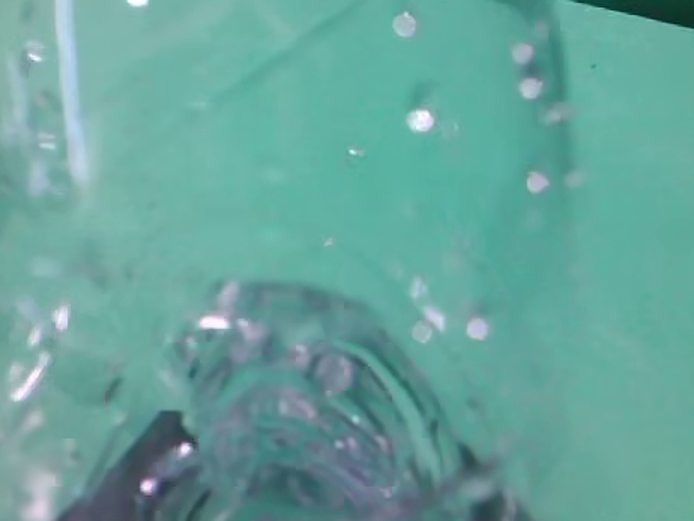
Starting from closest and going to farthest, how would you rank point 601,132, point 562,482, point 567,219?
point 562,482
point 567,219
point 601,132

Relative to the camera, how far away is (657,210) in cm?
28.9

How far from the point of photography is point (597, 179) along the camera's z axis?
0.305 meters

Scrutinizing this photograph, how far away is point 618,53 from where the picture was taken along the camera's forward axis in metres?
0.382

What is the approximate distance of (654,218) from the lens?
0.937ft

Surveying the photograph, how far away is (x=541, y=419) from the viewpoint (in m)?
0.219

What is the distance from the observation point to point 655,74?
0.365 metres

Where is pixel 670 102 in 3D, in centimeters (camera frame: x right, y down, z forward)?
(14.6, -7.2, 34.5)

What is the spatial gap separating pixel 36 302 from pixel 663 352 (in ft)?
0.673

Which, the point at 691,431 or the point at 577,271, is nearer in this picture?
the point at 691,431

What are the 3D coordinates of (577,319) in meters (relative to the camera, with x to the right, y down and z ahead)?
(0.075, 0.019, 0.249)

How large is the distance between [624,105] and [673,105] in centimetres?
2.1

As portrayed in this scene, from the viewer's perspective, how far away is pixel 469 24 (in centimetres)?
38.9

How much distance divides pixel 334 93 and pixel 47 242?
152mm

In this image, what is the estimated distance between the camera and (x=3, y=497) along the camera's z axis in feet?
0.632

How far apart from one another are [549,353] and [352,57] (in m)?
0.201

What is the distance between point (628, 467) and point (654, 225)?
108mm

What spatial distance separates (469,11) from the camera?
0.400 meters

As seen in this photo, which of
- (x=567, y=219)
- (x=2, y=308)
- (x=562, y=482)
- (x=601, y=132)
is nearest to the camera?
(x=562, y=482)

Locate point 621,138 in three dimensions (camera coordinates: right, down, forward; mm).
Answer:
(117, -52, 325)

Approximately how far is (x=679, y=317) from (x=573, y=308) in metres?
0.033

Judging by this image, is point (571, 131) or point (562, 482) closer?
point (562, 482)

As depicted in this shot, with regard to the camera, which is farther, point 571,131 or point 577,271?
point 571,131
